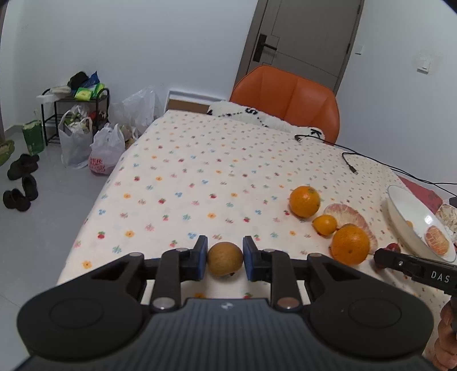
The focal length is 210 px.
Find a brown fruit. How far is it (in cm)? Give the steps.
Location: (225, 259)
Edge pixels: (224, 241), (224, 277)
Span in pixels = 277 − 241 = 36 px
Real span ≈ 2.5 cm
Depth = focal length × real span ÷ span in pixels = 210 × 2.5 ÷ 36 = 14.6 cm
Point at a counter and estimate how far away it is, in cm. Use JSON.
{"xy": [200, 177], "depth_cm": 26.1}
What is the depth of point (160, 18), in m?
1.137
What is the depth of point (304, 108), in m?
0.834
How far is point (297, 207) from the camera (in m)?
0.235
